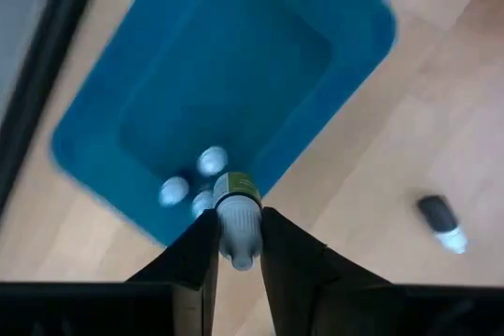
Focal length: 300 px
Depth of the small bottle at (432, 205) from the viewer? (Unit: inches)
In this image, the depth of the small bottle at (432, 205) is roughly 9 inches.

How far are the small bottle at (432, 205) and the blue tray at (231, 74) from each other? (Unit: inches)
The distance of the small bottle at (432, 205) from the blue tray at (231, 74) is about 7 inches.

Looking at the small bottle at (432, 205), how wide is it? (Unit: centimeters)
The physical width of the small bottle at (432, 205) comes out to 2 centimeters.

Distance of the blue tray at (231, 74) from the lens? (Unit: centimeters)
Seen from the camera, the blue tray at (231, 74) lies at a depth of 23 centimeters.

